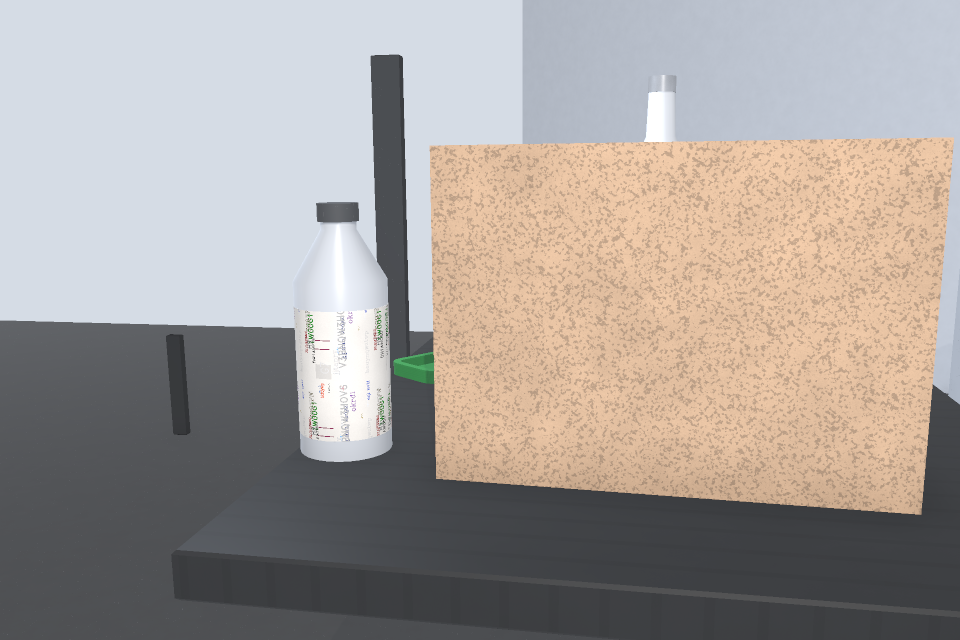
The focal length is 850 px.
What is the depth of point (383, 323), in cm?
61.2
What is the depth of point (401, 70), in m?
4.046
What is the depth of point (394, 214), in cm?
413.7
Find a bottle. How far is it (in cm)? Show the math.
Position in the image: (342, 343)
Endpoints: (337, 202), (346, 461)
Apparent size = √((346 - 337)² + (461 - 202)²) = 259 px
Physical size ≈ 18.4 cm
Depth = focal length · physical size / apparent size = 850 · 18.4 / 259 = 60.4 cm
